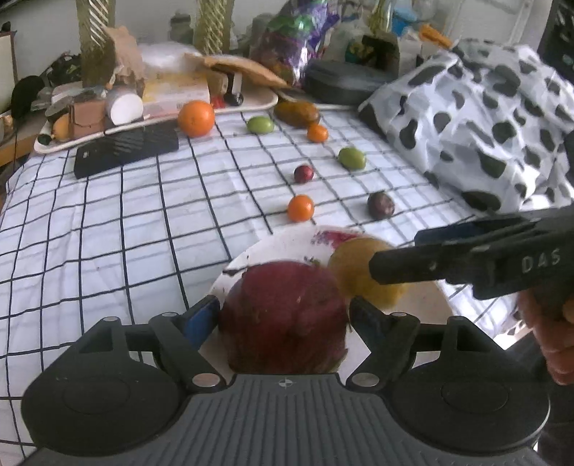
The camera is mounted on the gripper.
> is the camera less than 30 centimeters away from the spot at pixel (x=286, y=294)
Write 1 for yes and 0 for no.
1
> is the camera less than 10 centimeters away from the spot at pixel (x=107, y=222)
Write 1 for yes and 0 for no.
0
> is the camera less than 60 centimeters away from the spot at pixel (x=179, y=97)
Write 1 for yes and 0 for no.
1
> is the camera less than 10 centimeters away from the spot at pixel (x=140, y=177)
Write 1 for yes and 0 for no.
0
